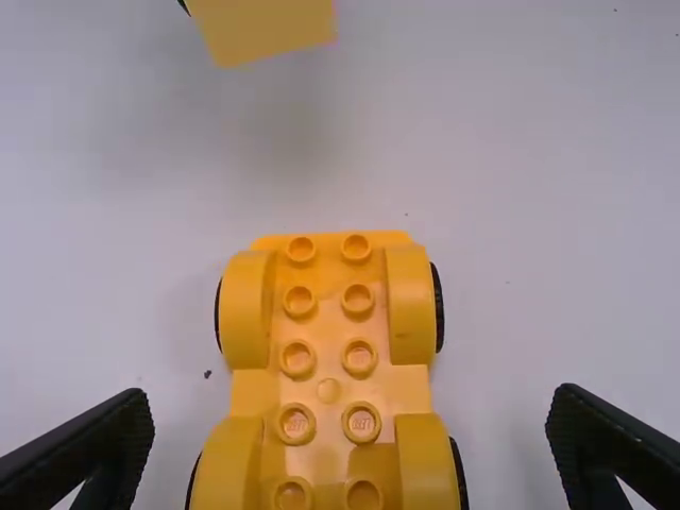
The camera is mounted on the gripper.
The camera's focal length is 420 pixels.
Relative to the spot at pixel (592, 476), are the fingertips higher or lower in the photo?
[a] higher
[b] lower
[a] higher

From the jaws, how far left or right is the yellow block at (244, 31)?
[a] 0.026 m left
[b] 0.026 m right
[a] 0.026 m left

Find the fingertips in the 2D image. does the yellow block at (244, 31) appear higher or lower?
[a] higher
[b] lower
[a] higher

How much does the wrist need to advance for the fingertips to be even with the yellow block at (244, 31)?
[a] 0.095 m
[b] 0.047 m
[b] 0.047 m

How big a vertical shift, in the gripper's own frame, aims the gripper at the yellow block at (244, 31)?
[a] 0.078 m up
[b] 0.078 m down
[a] 0.078 m up

